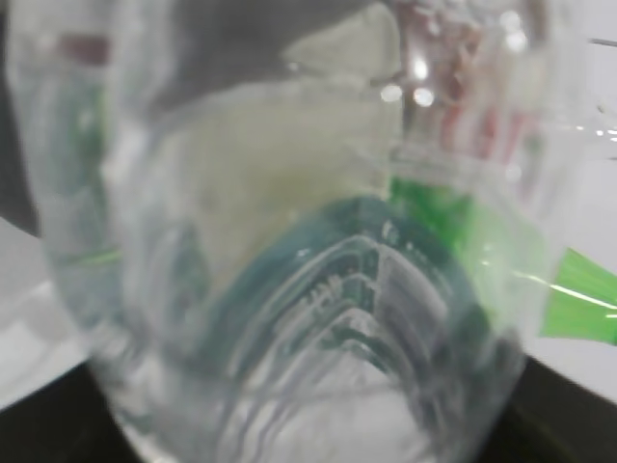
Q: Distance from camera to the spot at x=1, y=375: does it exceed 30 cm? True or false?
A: false
